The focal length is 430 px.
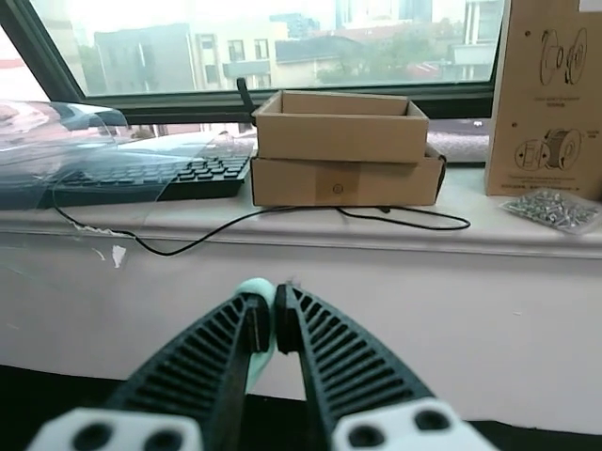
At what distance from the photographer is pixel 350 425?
0.248 feet

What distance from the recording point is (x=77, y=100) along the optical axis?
67.8 centimetres

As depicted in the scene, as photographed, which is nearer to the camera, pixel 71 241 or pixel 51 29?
pixel 71 241

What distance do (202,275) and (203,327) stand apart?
0.303 m

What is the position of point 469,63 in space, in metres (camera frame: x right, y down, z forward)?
(0.241, -0.219, 0.599)

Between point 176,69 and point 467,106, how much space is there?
43.5cm

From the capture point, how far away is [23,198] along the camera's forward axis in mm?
451

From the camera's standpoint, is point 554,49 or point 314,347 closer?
point 314,347

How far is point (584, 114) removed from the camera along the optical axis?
345 mm

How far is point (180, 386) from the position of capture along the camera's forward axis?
8.9 centimetres

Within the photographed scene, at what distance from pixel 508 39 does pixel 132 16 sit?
508 mm

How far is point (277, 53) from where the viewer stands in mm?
622

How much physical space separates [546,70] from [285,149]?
0.707ft

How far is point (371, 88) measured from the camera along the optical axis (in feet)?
2.070

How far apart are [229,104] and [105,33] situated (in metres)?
0.201

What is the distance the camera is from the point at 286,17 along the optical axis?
0.591 m

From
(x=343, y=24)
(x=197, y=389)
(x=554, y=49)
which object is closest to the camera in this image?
(x=197, y=389)

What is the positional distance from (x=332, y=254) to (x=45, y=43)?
551 mm

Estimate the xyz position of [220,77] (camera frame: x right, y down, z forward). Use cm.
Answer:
(-11.8, -21.7, 65.3)

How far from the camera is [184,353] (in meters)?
0.099

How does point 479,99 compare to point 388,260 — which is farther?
point 479,99

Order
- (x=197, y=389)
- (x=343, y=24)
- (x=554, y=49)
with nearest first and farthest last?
(x=197, y=389) → (x=554, y=49) → (x=343, y=24)

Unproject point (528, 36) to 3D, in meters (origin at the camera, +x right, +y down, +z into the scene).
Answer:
(0.179, -0.143, 0.333)
